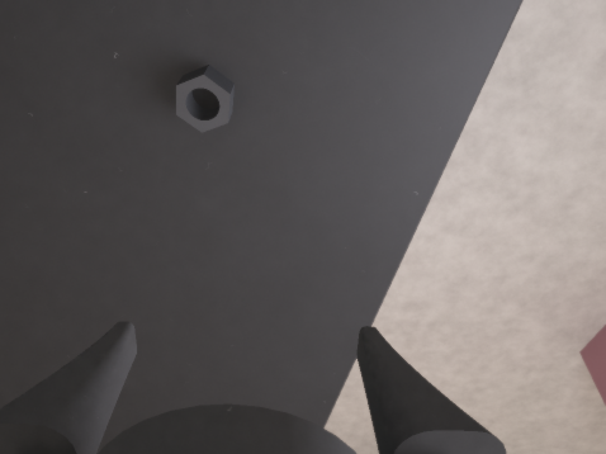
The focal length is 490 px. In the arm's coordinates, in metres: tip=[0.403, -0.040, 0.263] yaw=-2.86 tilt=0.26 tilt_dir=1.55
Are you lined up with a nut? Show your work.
Nut: pixel (198, 112)
Spot straight below the gripper: (290, 82)
Error right in the image ≈ -0.056 m
Error up in the image ≈ -0.020 m
Image right, in the arm's axes = (cos(yaw), sin(yaw)) = (cos(-2.86), sin(-2.86)) = (-0.961, -0.278)
Image up, in the arm's axes = (-sin(yaw), cos(yaw)) = (0.278, -0.961)
Move = error right × image right + error up × image up = -0.056 × (-0.961, -0.278) + (-0.020) × (0.278, -0.961) = (0.048, 0.035) m
New position = tip + move = (0.403, -0.040) + (0.048, 0.035) = (0.451, -0.005) m
Length of the move = √(0.048² + 0.035²) = 0.059 m
Lined up (within 0.02 m)? 0.059 ≥ 0.02, so no
